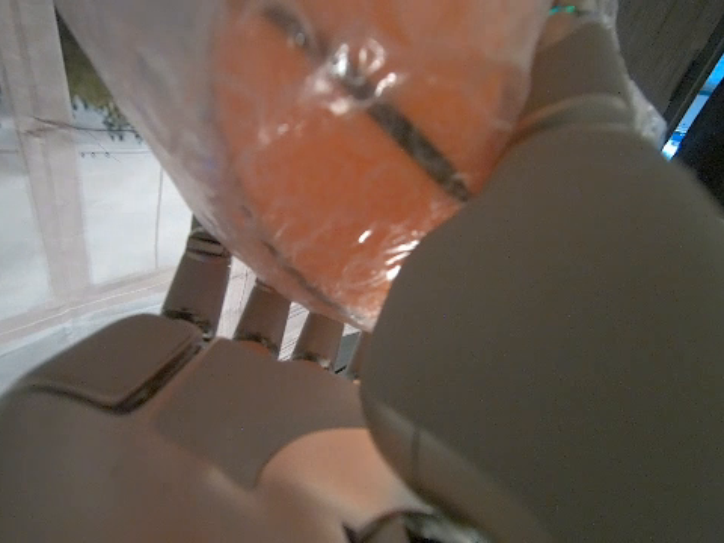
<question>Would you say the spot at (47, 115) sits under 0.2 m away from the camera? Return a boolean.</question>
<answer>false</answer>
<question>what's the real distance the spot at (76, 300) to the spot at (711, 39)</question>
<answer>1.93 m</answer>
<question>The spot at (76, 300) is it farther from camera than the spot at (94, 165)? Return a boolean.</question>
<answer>true</answer>
